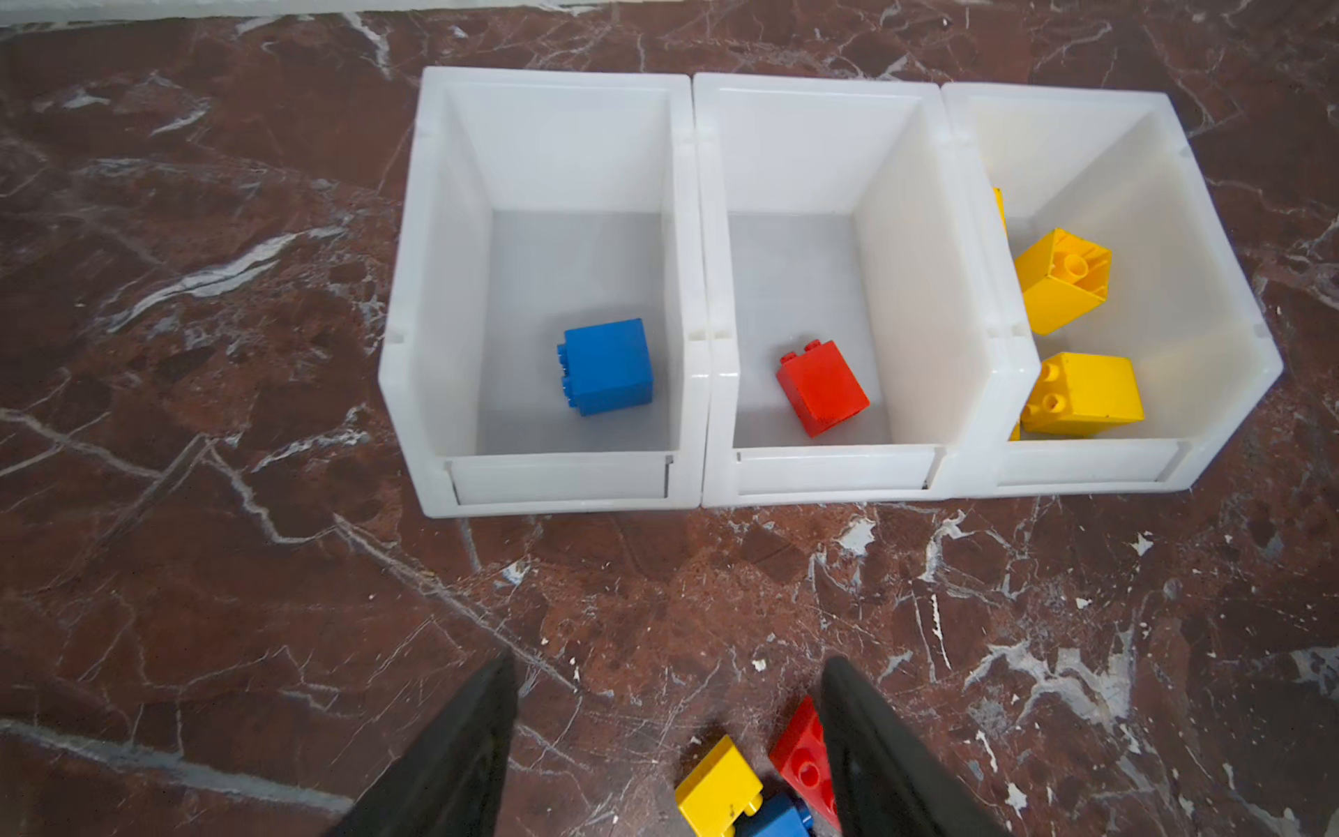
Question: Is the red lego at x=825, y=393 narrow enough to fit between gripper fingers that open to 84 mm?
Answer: yes

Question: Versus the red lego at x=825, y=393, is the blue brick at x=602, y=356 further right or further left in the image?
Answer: left

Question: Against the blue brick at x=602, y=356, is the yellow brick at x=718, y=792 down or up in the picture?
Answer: down

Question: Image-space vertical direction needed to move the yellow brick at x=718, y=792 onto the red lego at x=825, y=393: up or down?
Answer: up

